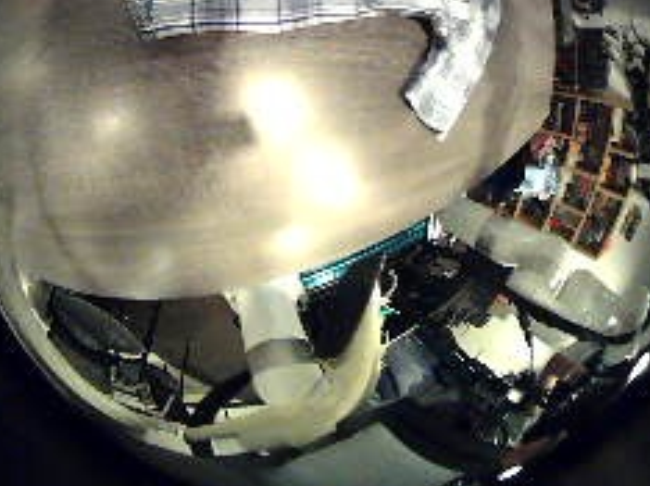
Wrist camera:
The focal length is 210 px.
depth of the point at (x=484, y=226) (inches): 15.2
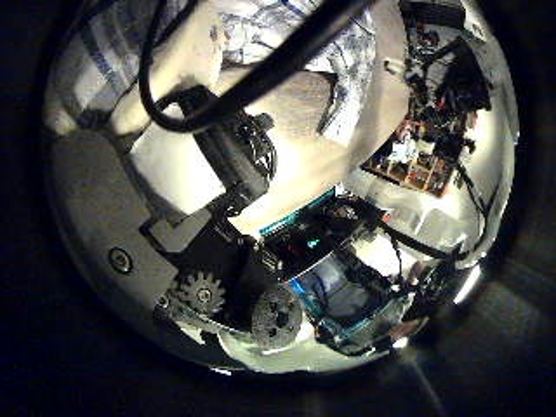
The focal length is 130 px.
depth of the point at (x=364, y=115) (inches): 11.5
